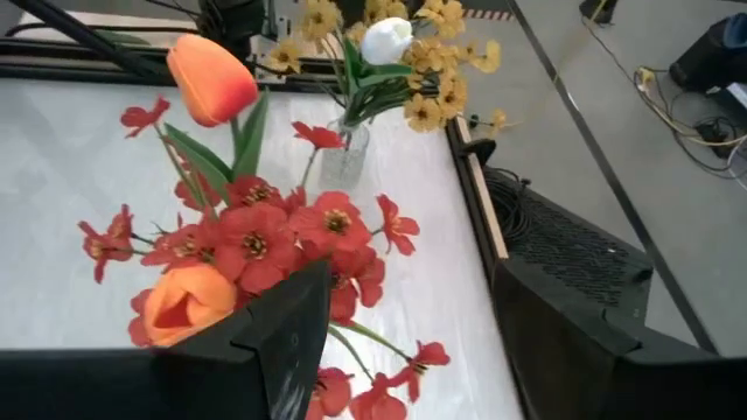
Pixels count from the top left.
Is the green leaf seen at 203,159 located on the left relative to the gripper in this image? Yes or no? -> yes
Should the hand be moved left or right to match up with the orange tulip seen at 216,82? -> left
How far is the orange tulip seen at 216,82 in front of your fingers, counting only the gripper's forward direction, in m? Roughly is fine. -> about 0.09 m
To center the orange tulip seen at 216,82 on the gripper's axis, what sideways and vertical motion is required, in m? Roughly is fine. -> left: 0.09 m / up: 0.05 m
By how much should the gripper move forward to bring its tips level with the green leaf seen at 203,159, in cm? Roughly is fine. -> about 11 cm
